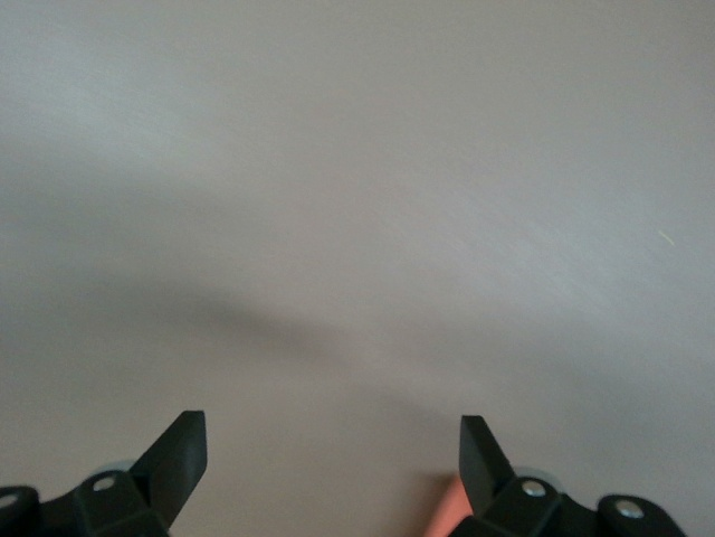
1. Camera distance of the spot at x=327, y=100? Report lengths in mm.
Maybe 264 mm.
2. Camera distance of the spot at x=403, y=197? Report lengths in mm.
Maybe 272 mm.
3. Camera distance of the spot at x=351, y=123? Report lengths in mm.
Maybe 266 mm.
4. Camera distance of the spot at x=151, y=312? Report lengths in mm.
Maybe 273 mm.
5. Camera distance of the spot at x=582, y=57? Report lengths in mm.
Maybe 268 mm.
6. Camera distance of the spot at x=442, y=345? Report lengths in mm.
Maybe 285 mm.
